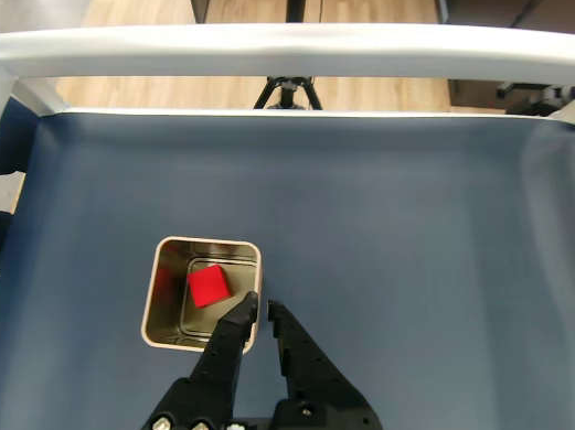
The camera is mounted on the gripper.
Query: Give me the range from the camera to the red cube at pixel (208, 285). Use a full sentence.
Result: The red cube at pixel (208, 285) lies at roughly 255 millimeters from the camera.
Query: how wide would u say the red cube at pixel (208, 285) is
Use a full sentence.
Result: A grasp on the red cube at pixel (208, 285) requires a jaw opening of about 35 millimeters.
